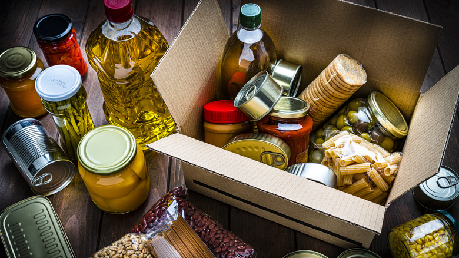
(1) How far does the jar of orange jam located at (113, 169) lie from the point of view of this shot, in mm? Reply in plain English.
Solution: Somewhere near 733 millimeters.
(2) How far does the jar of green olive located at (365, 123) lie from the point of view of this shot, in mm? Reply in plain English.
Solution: Somewhere near 823 millimeters.
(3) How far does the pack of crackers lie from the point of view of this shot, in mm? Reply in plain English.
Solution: Somewhere near 809 millimeters.
